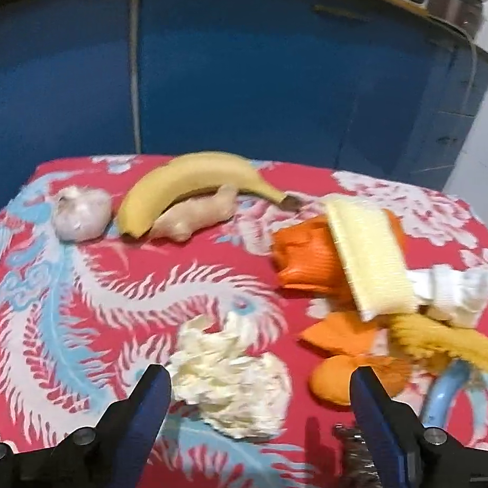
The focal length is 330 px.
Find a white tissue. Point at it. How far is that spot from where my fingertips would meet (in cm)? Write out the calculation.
Where the fingertips would meet: at (262, 370), depth ≈ 13.1 cm
White tissue: at (239, 392), depth ≈ 14.3 cm
Forward = object depth − fingertip depth = 14.3 − 13.1 = 1.2 cm
Right of the fingertips ≈ -1.1 cm
Down from the fingertips ≈ 1.4 cm
Total distance = √(forward² + right² + down²) = √(1.2² + (-1.1)² + 1.4²) = 2.1 cm
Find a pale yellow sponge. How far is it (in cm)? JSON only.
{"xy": [369, 251], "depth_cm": 20.5}
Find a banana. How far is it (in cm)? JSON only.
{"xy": [195, 172], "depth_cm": 27.8}
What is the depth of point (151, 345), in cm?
19.4
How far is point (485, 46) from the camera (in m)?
0.779
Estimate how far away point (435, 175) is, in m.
1.113
